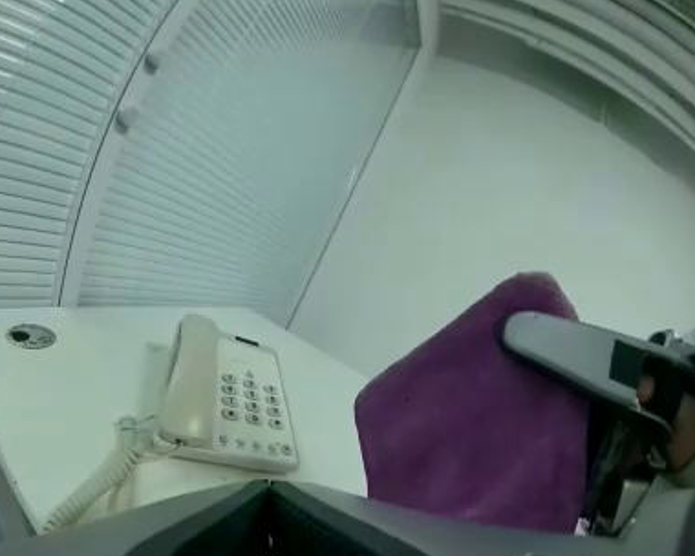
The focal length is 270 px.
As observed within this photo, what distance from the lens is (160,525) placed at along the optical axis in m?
0.043

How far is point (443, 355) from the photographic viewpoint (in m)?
0.162

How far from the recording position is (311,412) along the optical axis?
45.4 cm

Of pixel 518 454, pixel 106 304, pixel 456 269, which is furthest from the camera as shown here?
pixel 456 269

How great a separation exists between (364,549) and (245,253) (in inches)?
34.10

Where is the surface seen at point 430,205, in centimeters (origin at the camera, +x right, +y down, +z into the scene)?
(38.8, -33.8, 133.7)

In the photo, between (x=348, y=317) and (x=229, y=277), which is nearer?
(x=229, y=277)

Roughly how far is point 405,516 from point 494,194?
1498 millimetres

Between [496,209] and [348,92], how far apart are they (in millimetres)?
813

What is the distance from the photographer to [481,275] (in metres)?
1.271

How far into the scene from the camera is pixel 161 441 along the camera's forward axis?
18.3cm

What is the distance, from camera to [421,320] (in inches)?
50.32

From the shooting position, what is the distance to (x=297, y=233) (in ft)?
3.579

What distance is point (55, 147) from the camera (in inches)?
10.41

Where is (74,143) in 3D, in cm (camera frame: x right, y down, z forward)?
(-38.9, -23.9, 29.0)

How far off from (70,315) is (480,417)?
0.564m

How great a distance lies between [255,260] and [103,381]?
691 mm

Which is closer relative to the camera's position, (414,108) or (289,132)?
(289,132)

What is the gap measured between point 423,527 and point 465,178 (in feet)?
4.894

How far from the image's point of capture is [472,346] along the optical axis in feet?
0.509

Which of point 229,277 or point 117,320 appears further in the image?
point 229,277

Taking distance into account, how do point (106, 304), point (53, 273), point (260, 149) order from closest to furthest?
point (53, 273) < point (106, 304) < point (260, 149)

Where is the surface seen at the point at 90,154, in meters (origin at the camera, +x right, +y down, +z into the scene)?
(-0.380, -0.225, 0.317)
